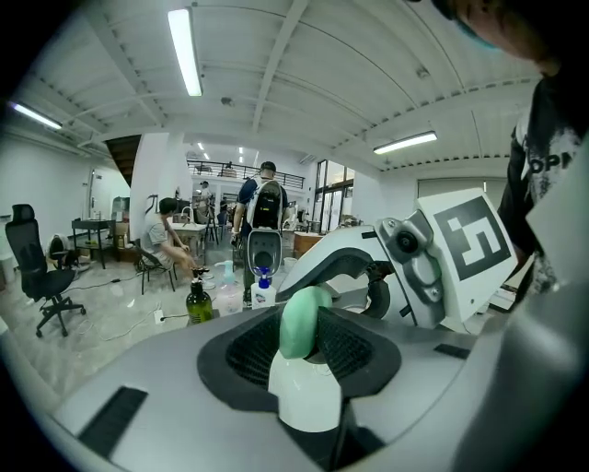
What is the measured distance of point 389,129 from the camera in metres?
1.702

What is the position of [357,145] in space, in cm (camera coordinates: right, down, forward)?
(122.5, -190.8, 240.3)

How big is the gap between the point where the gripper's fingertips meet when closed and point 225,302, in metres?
0.284

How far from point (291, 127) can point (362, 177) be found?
320.2cm

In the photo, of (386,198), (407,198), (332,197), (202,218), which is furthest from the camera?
(332,197)

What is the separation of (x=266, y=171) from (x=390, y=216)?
3752 mm

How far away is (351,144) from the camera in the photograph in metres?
2.487

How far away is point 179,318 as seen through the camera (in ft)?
3.452

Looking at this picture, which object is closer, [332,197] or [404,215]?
[404,215]

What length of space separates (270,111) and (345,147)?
1.715 metres

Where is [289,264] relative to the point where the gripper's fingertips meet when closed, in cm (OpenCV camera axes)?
(-16.2, 44.1, 256.3)

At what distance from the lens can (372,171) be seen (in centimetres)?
363.7

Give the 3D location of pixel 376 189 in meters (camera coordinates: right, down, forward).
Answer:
(2.527, -1.569, 3.956)

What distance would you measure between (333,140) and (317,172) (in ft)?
15.040

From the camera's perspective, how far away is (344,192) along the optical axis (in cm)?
570.4

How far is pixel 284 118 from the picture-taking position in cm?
205.2

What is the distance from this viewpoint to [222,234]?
11.558ft

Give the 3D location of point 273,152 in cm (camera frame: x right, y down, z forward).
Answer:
(-121.1, -442.1, 643.6)

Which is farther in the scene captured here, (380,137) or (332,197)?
(332,197)

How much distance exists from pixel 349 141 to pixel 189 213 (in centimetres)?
368.1

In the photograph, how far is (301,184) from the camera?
733.0 cm

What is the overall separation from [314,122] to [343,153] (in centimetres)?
131.1

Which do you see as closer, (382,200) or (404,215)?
(404,215)

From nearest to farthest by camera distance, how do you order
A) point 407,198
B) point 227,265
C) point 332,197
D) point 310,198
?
1. point 227,265
2. point 407,198
3. point 332,197
4. point 310,198

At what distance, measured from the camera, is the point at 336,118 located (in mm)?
1892

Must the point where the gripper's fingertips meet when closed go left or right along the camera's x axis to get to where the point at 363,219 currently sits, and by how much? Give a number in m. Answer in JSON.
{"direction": "right", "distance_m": 2.229}

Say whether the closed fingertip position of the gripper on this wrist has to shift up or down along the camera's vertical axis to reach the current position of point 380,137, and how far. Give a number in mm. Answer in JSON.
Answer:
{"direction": "up", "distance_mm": 2020}
